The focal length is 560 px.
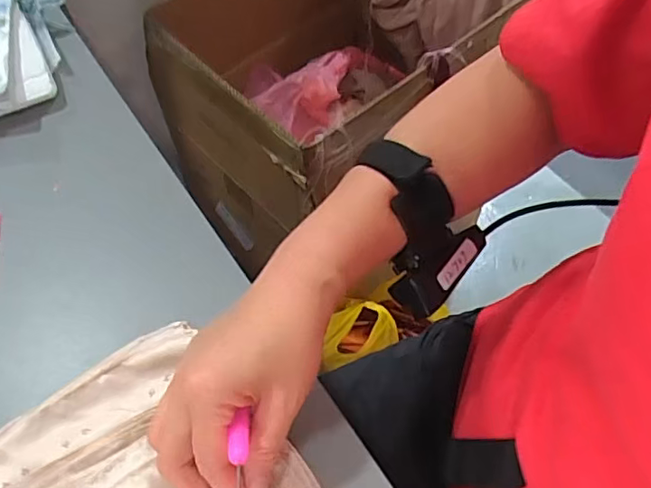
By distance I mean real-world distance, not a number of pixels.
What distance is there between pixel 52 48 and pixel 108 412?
37.3 centimetres

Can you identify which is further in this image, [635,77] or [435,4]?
[435,4]

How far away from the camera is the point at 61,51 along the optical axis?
551mm

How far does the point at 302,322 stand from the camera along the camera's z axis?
30.8cm

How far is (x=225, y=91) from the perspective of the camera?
0.696m

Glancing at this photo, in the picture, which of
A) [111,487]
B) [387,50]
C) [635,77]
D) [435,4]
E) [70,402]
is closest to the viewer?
[635,77]

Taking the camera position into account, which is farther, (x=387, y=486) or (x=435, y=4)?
(x=435, y=4)

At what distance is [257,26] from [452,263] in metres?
0.851

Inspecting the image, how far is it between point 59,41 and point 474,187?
443mm

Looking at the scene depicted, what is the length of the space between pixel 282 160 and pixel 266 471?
445 millimetres

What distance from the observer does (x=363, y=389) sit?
50.0 cm

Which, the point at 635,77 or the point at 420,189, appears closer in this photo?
the point at 635,77

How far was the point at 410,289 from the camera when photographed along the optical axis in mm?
361

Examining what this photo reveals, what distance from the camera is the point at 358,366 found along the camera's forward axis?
53.1 cm

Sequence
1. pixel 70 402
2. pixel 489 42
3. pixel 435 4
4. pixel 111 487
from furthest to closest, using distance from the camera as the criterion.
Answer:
pixel 435 4
pixel 489 42
pixel 70 402
pixel 111 487

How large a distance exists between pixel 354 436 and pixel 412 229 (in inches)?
5.48

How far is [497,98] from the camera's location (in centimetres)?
34.4

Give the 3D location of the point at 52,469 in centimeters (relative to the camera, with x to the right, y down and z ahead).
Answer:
(-17.0, 14.1, 33.6)

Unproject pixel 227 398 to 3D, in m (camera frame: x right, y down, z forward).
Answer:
(-0.051, 0.081, 0.287)

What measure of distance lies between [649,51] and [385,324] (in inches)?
23.07

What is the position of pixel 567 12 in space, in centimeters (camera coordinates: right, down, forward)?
(12.8, -12.2, 30.6)

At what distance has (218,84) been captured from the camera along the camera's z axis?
69.9 cm

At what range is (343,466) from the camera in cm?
35.0
